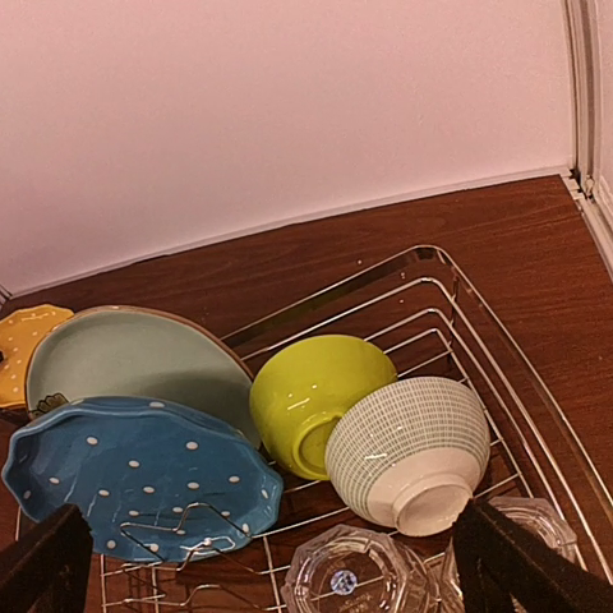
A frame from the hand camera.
If air were blown at the white bowl at [406, 454] from the photo's middle outward, which way would the white bowl at [406, 454] be pushed, right or left? -> Right
Swinging the camera right or left would put the blue dotted plate at [130, 460] farther from the centre of view. Which is it? -> Right
